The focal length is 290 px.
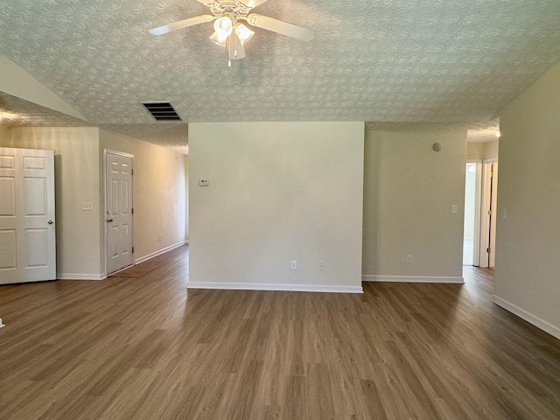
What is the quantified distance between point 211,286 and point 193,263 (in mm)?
414

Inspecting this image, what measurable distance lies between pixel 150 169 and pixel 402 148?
16.0 feet

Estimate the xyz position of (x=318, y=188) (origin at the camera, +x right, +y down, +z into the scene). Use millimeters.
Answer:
(544, -300, 4023)

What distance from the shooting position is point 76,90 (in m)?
3.50

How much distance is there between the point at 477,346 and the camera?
8.40 ft

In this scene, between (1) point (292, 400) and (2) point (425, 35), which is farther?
(2) point (425, 35)

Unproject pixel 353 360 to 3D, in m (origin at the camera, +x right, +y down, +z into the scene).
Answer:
(0.59, 1.22, 2.33)

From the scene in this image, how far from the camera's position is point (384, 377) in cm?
212

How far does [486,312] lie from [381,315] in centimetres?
125

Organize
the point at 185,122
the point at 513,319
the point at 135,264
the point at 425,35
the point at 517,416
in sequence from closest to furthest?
the point at 517,416 → the point at 425,35 → the point at 513,319 → the point at 185,122 → the point at 135,264

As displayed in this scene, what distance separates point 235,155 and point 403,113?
2333 millimetres

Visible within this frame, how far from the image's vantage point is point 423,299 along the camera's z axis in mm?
3768

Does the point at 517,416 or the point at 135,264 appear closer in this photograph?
the point at 517,416

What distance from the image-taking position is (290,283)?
4109 millimetres

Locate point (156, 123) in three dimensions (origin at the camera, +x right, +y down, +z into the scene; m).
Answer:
(-1.81, -1.26, 4.21)

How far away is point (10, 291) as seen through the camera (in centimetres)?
390

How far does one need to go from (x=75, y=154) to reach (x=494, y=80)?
566 cm

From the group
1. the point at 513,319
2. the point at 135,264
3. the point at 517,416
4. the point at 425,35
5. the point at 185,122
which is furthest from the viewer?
the point at 135,264

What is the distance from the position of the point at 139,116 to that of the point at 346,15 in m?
2.98

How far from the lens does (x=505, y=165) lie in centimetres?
355

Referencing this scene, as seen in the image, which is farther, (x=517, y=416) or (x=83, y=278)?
(x=83, y=278)

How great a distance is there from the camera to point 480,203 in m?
5.45

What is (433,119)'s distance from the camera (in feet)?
12.9
